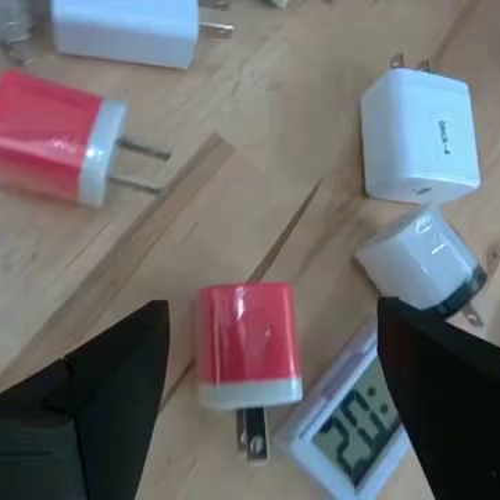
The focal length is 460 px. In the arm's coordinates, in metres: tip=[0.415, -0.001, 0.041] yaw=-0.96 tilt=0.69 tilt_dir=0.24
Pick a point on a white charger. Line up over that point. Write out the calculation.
White charger: pixel (417, 120)
Going straight down, the gripper lands at: (259, 332)
Error right in the picture: about 0.062 m
Error up in the picture: about 0.078 m
Picture right, in the arm's axes = (cos(yaw), sin(yaw)) = (cos(-0.96), sin(-0.96)) = (0.574, -0.819)
Picture up, in the arm's axes = (-sin(yaw), cos(yaw)) = (0.819, 0.574)
Move = error right * picture right + error up * picture up = 0.062 * (0.574, -0.819) + 0.078 * (0.819, 0.574) = (0.099, -0.006) m
Goal = tip + move = (0.415, -0.001) + (0.099, -0.006) = (0.514, -0.007) m
Length of the move = sqrt(0.099^2 + (-0.006)^2) = 0.099 m
Already lined up (within 0.02 m)? 0.099 >= 0.02, so no
